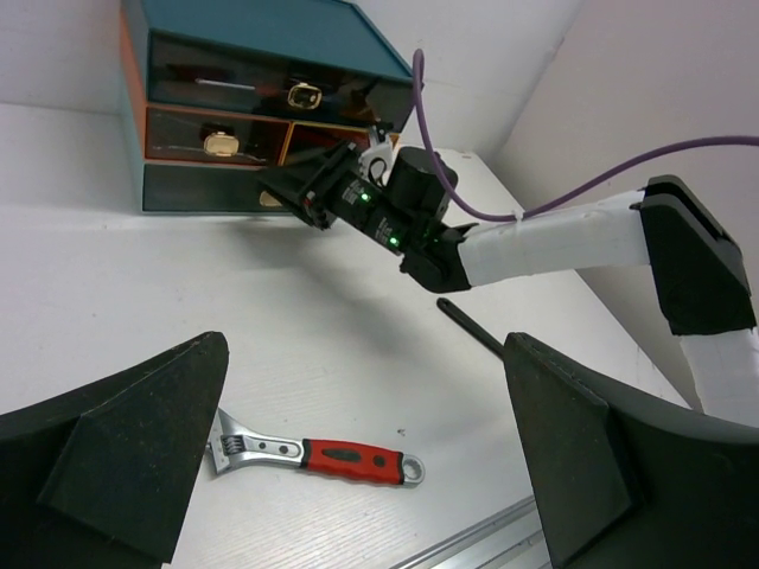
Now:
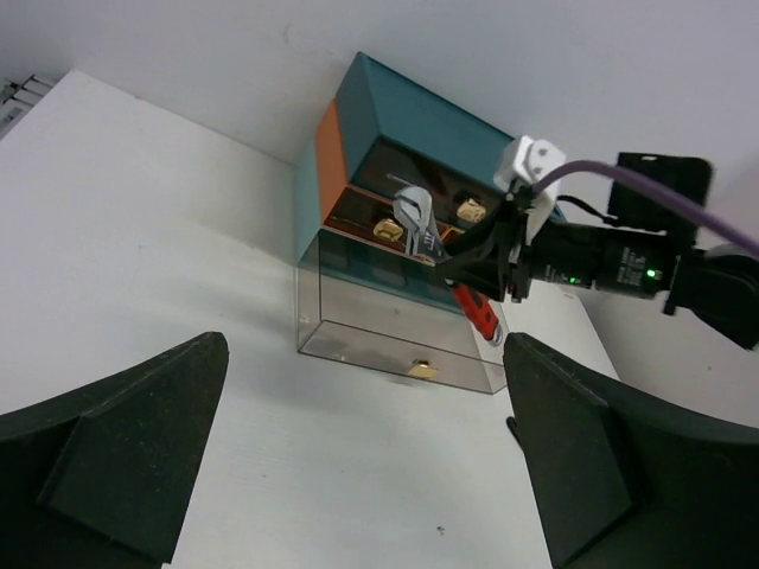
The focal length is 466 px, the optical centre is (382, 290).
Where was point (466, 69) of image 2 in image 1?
out of view
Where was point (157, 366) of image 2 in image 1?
on the gripper
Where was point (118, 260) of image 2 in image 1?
out of view
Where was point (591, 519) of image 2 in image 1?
on the gripper
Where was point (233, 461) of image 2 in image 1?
hidden
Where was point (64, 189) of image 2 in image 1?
out of view
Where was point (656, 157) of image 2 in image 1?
moved
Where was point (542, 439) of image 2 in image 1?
on the gripper
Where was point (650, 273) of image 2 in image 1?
moved
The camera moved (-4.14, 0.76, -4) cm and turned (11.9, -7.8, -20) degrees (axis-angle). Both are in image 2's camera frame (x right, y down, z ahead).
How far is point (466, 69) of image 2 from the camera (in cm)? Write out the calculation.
Match in image 1: out of view, so can't triangulate
Depth ≈ 70.4 cm
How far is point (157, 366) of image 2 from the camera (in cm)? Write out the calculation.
Match in image 1: it moves with the camera, so can't triangulate
Depth ≈ 11.1 cm
